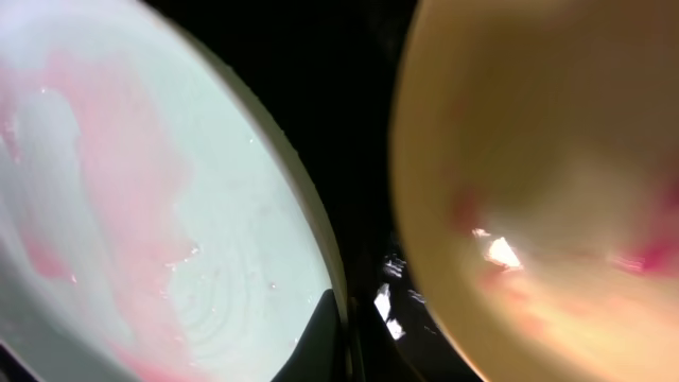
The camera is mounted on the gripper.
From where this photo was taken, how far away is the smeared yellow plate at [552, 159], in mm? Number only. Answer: 93
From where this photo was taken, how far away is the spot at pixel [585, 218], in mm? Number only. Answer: 96
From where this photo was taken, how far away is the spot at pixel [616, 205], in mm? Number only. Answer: 93
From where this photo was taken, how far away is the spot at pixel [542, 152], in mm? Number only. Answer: 94
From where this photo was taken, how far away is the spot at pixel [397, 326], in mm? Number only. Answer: 124
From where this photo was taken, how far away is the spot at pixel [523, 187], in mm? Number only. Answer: 98
